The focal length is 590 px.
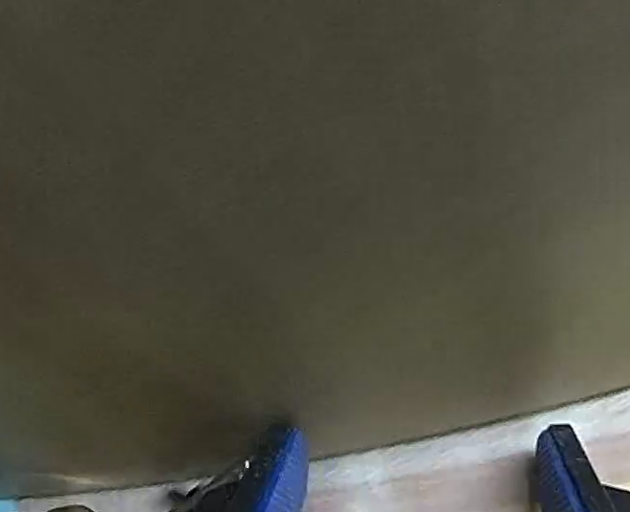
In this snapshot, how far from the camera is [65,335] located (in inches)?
3.68

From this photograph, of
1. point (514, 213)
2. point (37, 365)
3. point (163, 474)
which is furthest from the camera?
point (163, 474)

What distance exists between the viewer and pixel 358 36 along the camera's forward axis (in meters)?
0.06

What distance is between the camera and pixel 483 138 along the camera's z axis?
0.212ft

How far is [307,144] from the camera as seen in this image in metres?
0.07

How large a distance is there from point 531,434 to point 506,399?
0.57 inches

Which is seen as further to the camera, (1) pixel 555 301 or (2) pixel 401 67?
(1) pixel 555 301

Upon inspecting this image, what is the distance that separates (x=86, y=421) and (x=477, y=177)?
98mm

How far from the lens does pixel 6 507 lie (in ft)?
0.56

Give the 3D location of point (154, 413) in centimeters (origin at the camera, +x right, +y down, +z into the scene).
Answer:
(-3.4, 3.2, 11.7)

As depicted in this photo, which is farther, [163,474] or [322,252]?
[163,474]

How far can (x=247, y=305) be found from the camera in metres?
0.09

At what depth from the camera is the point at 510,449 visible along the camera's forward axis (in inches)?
4.91

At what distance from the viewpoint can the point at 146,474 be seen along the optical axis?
14.7 centimetres

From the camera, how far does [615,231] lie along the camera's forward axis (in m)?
0.08

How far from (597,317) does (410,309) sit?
0.115 ft

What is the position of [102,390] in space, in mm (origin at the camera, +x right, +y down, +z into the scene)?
(-42, 25, 108)

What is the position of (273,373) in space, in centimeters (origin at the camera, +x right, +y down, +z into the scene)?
(-0.8, 2.1, 10.4)

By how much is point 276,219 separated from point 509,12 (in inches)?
1.47

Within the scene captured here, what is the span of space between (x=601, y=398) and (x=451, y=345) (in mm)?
50

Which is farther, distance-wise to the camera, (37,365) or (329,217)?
(37,365)

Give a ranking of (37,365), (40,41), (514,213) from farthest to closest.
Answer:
(37,365), (514,213), (40,41)

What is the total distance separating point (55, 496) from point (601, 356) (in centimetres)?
16.3
